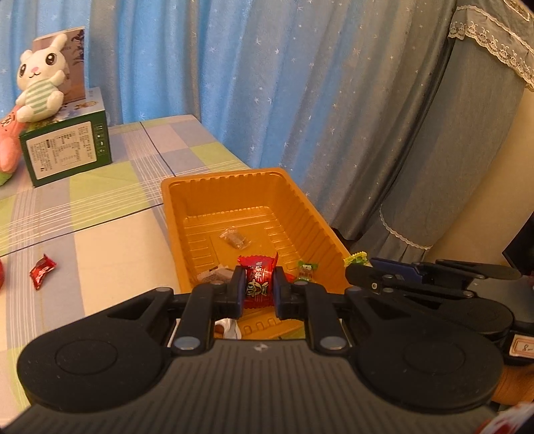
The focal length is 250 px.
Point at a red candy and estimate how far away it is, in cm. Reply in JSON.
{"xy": [258, 284], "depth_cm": 13.8}
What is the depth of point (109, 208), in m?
0.382
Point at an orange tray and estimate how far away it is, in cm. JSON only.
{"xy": [233, 182], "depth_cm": 41.1}
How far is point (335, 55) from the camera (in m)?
0.776
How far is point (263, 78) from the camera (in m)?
0.757
